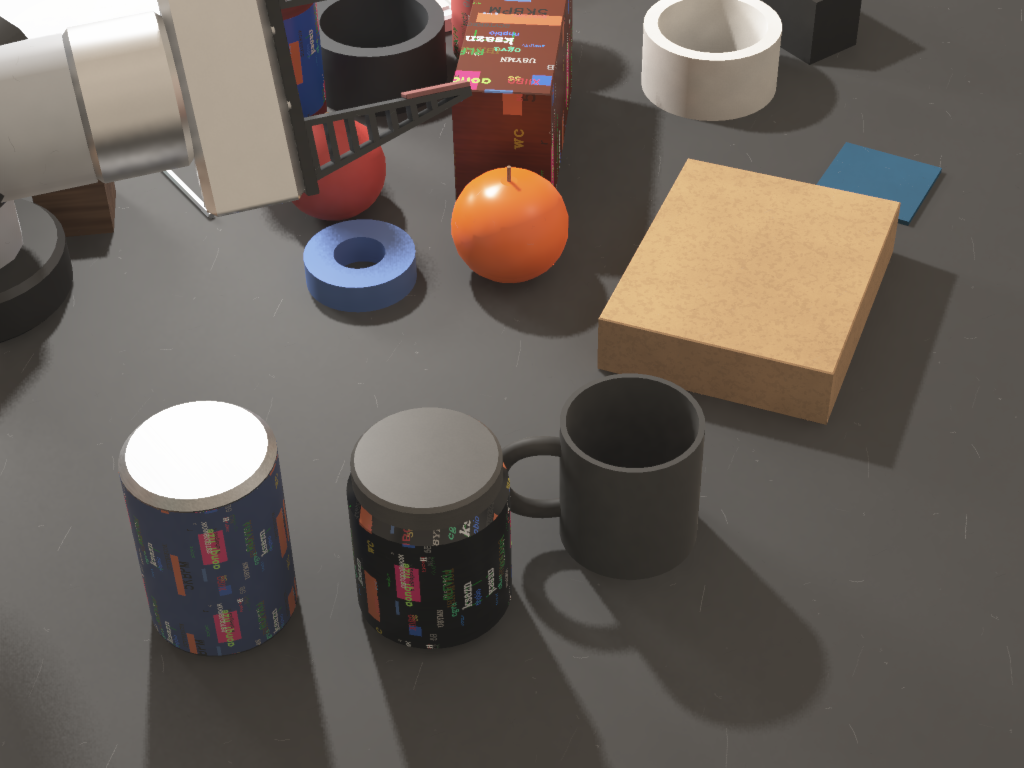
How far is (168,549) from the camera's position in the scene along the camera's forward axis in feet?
2.715

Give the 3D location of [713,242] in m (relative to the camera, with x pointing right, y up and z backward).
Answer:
(0.120, 0.084, -1.062)

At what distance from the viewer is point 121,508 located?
958mm

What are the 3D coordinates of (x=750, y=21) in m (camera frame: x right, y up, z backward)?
(0.168, 0.256, -1.258)

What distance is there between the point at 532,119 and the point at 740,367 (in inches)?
8.46

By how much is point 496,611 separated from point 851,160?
1.521 feet

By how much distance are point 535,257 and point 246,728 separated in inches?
13.83

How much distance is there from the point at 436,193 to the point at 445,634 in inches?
15.35

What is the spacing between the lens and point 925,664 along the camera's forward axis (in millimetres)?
871

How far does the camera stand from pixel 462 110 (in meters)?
1.094

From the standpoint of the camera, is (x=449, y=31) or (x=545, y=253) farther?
(x=449, y=31)

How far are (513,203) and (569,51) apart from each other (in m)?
0.204

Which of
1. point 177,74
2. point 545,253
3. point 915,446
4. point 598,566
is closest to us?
point 177,74

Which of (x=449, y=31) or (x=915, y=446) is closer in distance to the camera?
(x=915, y=446)

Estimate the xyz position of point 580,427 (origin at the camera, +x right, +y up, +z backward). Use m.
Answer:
(0.035, -0.023, -0.923)

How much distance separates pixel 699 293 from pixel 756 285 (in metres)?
0.034

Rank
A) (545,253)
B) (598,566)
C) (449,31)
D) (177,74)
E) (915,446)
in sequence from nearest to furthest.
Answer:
(177,74), (598,566), (915,446), (545,253), (449,31)

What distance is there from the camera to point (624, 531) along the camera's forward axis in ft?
2.923

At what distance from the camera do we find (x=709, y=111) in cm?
122.4

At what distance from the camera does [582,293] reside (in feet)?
3.574

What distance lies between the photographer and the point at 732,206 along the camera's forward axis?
1089 millimetres

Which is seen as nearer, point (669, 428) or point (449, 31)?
point (669, 428)

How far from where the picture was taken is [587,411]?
3.019ft
